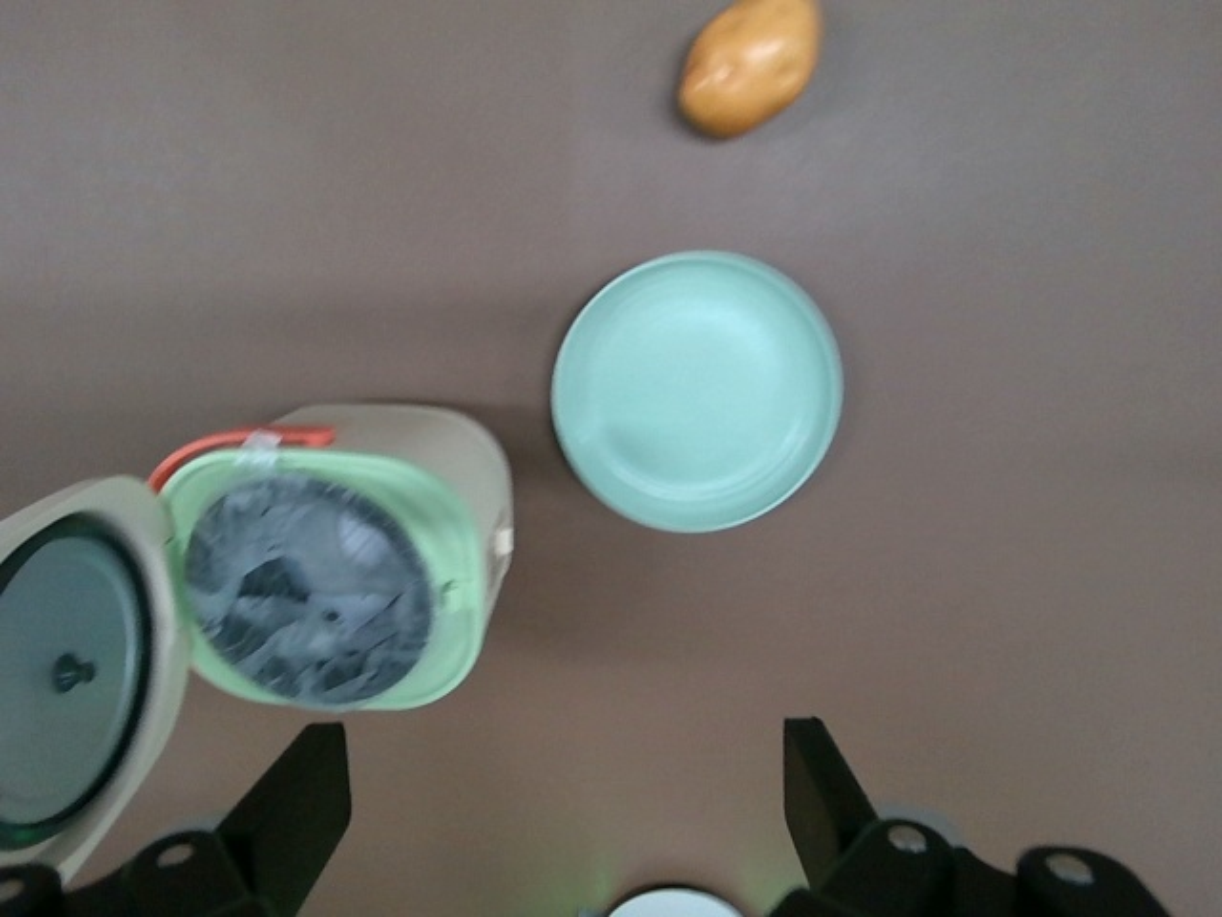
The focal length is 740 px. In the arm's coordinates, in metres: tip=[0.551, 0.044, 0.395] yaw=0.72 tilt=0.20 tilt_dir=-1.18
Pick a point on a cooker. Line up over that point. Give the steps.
Cooker: at (411, 461)
Where the gripper would land: (641, 365)
Error right in the image ≈ -0.122 m
Error up in the image ≈ -0.026 m
Image right, in the arm's axes = (cos(yaw), sin(yaw)) = (cos(0.72), sin(0.72)) = (0.752, 0.659)
Image up, in the arm's axes = (-sin(yaw), cos(yaw)) = (-0.659, 0.752)
Move = error right * image right + error up * image up = -0.122 * (0.752, 0.659) + (-0.026) * (-0.659, 0.752) = (-0.075, -0.100) m
Target = tip + move = (0.551, 0.044) + (-0.075, -0.100) = (0.476, -0.056) m
Distance to move = sqrt((-0.075)^2 + (-0.100)^2) = 0.125 m
Lined up before moving (within 0.02 m)? 0.125 >= 0.02, so no
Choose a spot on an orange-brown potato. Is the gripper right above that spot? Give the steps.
Orange-brown potato: at (753, 63)
Where the gripper would land: (641, 365)
Error right in the image ≈ 0.069 m
Error up in the image ≈ 0.186 m
Image right, in the arm's axes = (cos(yaw), sin(yaw)) = (cos(0.72), sin(0.72)) = (0.752, 0.659)
Image up, in the arm's axes = (-sin(yaw), cos(yaw)) = (-0.659, 0.752)
Move = error right * image right + error up * image up = 0.069 * (0.752, 0.659) + 0.186 * (-0.659, 0.752) = (-0.071, 0.185) m
Target = tip + move = (0.551, 0.044) + (-0.071, 0.185) = (0.480, 0.229) m
Distance to move = sqrt((-0.071)^2 + 0.185^2) = 0.198 m
Lined up (within 0.02 m)? 0.198 >= 0.02, so no
